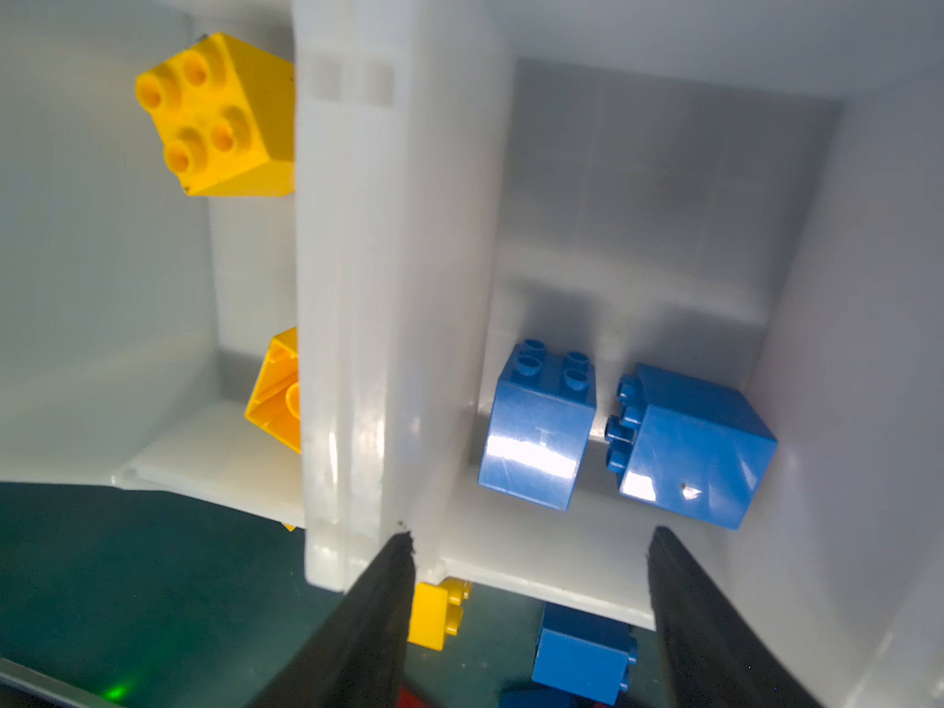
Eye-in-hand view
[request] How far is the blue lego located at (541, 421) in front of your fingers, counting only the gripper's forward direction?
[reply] 1.4 inches.
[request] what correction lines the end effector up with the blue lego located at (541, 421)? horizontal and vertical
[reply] Right by 0.3 inches, up by 0.3 inches.
